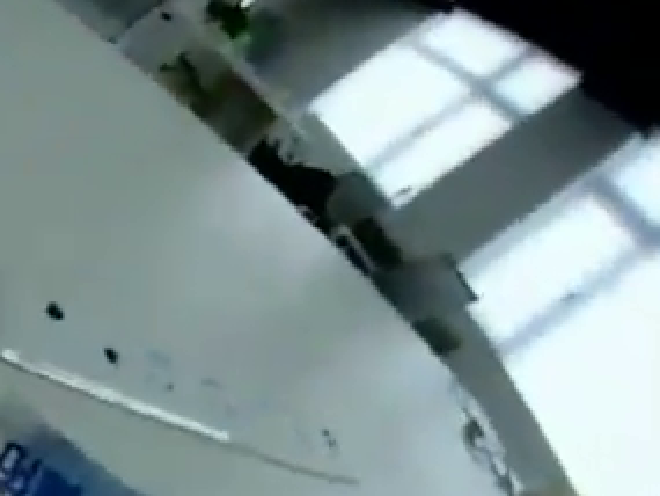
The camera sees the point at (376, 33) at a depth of 4.57 meters.
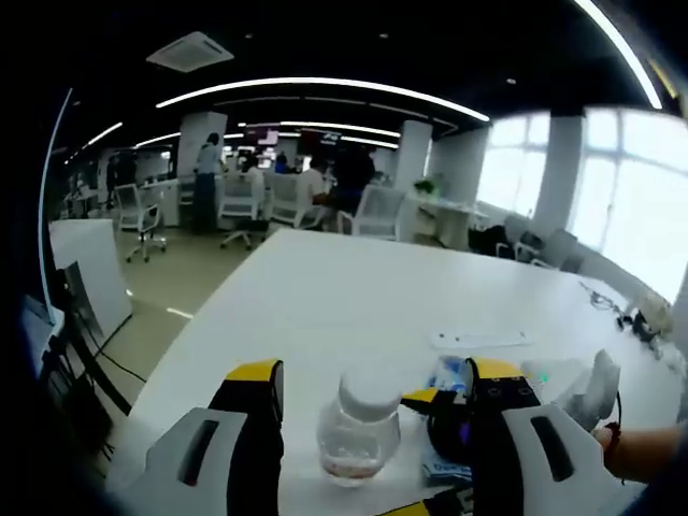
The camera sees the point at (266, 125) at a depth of 2.55 meters.
